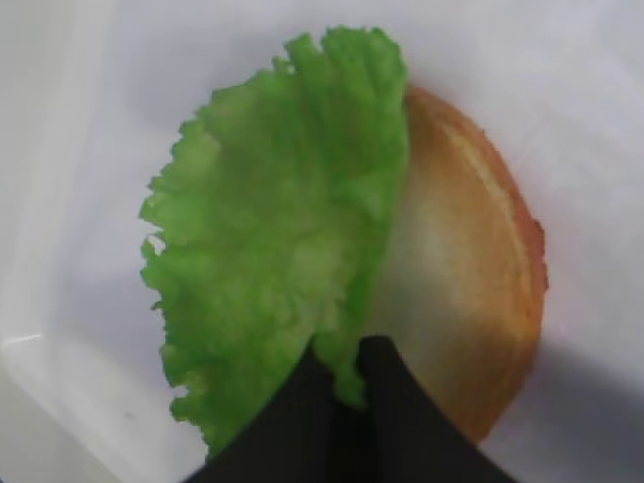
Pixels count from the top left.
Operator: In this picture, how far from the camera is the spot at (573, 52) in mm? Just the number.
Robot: 135
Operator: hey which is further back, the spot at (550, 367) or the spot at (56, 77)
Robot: spot at (56, 77)
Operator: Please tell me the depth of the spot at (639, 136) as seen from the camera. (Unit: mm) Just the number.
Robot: 130
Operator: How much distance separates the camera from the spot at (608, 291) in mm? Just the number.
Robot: 135
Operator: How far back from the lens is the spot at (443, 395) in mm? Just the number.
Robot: 140
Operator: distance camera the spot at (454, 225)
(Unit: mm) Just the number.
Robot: 136
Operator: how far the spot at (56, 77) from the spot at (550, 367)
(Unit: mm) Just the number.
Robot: 177
